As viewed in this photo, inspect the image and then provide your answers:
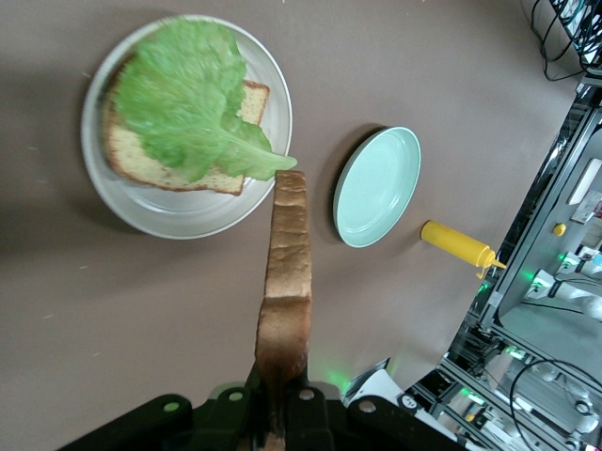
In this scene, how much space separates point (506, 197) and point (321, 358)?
82.2 cm

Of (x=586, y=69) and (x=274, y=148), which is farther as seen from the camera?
(x=586, y=69)

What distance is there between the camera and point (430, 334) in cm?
123.7

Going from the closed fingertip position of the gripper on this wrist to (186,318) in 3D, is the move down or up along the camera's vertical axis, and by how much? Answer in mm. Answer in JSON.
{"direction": "down", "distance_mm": 48}

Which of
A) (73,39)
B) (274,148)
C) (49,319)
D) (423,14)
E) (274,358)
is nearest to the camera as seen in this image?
(274,358)

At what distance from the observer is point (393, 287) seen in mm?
847

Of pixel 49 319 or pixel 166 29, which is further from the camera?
pixel 49 319

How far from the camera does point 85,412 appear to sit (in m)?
0.403

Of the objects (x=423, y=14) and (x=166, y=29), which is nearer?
(x=166, y=29)

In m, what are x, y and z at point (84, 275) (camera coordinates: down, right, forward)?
(0.043, -0.205, 0.337)

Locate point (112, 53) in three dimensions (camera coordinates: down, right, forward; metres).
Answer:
(-0.135, -0.146, 0.275)

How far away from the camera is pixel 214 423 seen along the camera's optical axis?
0.326 ft

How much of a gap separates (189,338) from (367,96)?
39.8cm

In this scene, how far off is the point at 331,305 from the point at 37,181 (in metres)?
0.512

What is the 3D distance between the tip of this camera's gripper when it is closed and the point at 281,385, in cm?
3.7

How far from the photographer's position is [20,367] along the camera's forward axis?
0.333 m

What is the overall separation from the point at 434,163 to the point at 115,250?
23.20 inches

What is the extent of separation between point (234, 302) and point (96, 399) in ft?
0.622

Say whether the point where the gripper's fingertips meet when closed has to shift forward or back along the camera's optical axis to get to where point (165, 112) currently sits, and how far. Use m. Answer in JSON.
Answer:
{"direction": "forward", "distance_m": 0.126}

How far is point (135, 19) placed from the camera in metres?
0.279

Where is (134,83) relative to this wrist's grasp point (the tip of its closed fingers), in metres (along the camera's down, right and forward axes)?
(-0.172, -0.117, 0.107)

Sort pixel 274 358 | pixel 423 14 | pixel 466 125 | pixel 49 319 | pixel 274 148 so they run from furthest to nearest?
1. pixel 466 125
2. pixel 423 14
3. pixel 274 148
4. pixel 49 319
5. pixel 274 358

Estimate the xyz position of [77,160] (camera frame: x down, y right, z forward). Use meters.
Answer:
(-0.057, -0.184, 0.293)

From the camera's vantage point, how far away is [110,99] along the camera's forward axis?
0.273 meters

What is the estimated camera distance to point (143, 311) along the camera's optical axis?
39.9cm

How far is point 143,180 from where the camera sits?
321 millimetres

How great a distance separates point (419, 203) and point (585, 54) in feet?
2.561
